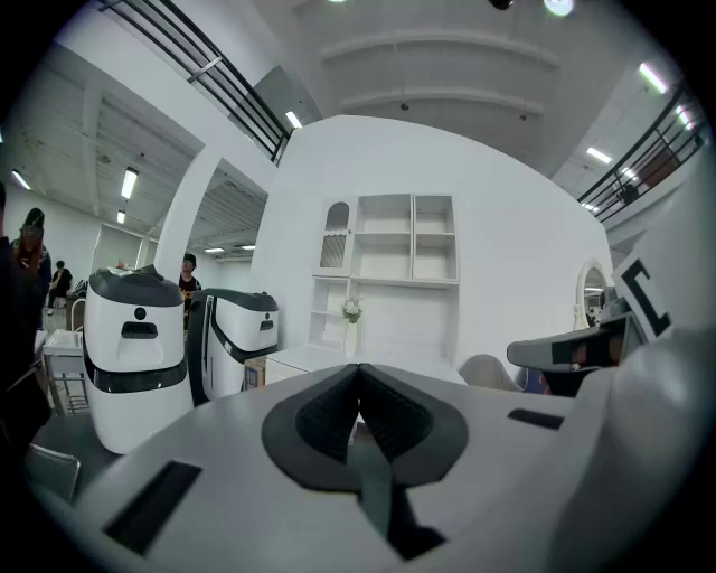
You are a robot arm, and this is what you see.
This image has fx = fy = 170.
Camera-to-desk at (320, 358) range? 89.9 cm
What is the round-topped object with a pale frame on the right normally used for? Looking at your reflection
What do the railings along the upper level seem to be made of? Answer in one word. Metal
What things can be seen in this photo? White shelves, a vase of flowers, a chair, a mirror, black-and-white robots or machines, railings, ceiling lights and a few people.
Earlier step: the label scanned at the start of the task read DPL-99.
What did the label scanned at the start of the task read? DPL-99
